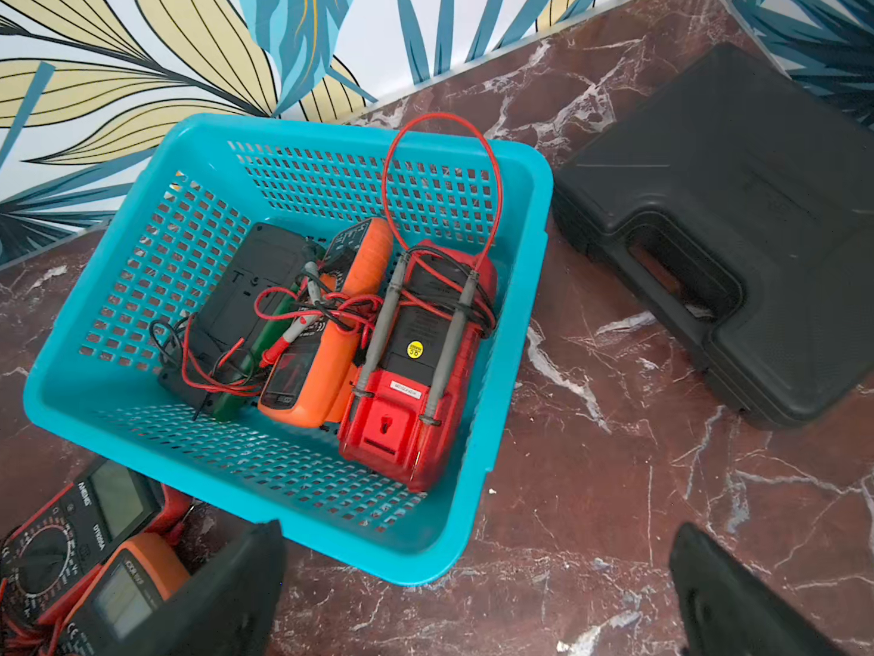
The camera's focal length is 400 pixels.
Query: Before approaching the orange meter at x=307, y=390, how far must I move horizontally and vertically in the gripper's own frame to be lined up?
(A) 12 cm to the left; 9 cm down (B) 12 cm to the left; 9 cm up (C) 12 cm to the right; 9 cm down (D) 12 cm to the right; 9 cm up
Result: (A)
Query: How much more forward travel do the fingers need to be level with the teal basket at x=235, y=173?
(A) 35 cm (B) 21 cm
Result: (A)
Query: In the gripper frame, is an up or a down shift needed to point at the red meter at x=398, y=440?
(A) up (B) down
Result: (B)
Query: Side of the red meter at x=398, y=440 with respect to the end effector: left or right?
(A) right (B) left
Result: (B)
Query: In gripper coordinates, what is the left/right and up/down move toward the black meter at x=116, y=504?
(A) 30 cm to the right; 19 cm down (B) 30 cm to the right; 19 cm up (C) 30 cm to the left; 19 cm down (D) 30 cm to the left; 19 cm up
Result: (C)
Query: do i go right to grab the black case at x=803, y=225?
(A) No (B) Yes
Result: (B)
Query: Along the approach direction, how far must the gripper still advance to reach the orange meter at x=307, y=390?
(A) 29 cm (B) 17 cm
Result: (B)
